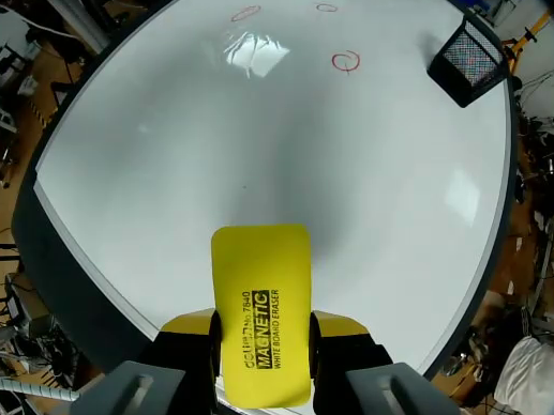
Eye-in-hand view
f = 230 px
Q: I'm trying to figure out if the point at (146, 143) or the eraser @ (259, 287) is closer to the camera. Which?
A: The eraser @ (259, 287)
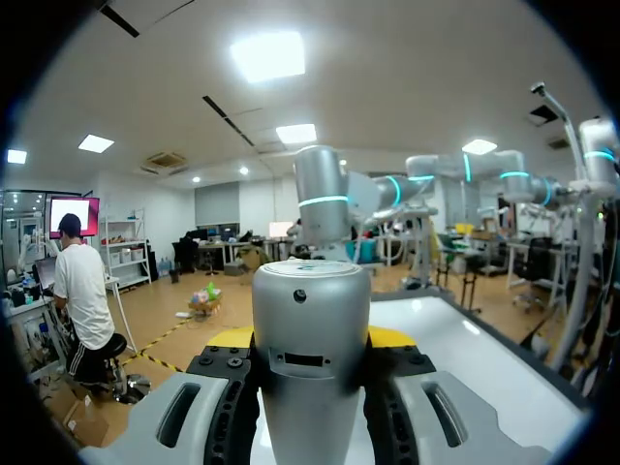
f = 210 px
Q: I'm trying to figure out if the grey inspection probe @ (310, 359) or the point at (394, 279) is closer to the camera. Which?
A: The grey inspection probe @ (310, 359)
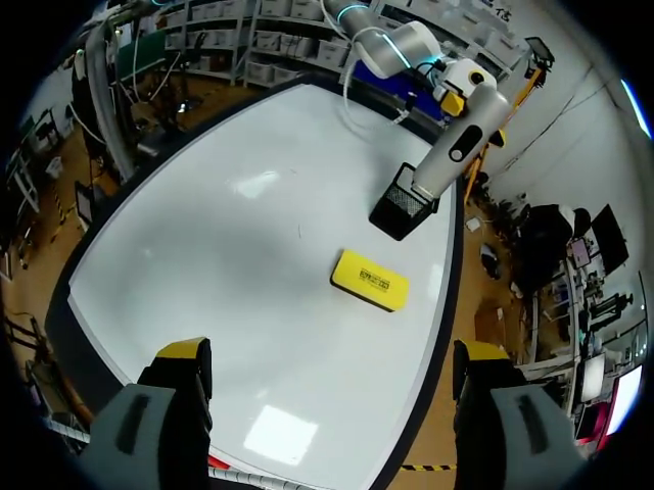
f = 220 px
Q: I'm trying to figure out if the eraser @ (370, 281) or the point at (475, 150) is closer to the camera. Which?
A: The point at (475, 150)
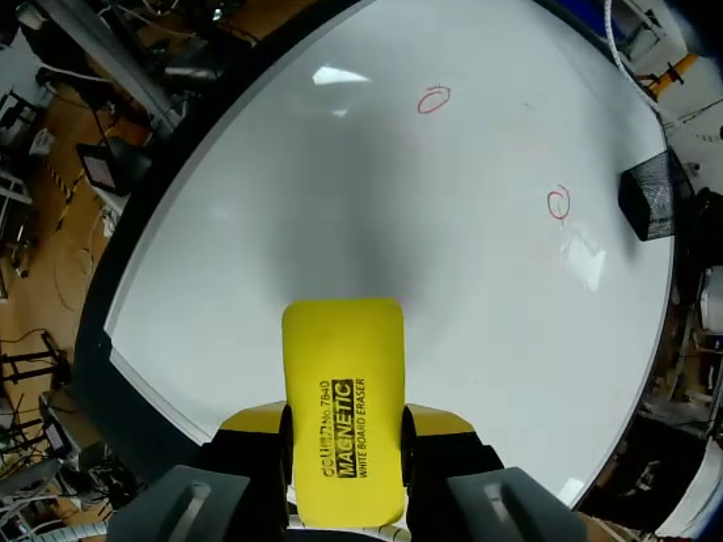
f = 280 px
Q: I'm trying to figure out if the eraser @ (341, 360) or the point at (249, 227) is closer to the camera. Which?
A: The eraser @ (341, 360)
